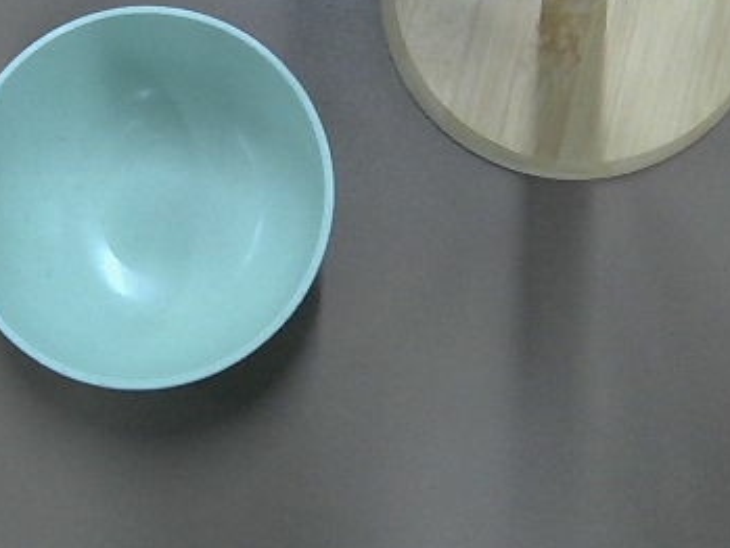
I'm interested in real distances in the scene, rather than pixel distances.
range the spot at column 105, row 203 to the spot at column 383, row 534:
7in
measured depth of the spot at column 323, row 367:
15in
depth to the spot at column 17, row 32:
15in
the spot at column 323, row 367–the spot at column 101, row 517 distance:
4in
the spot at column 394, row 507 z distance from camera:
15in
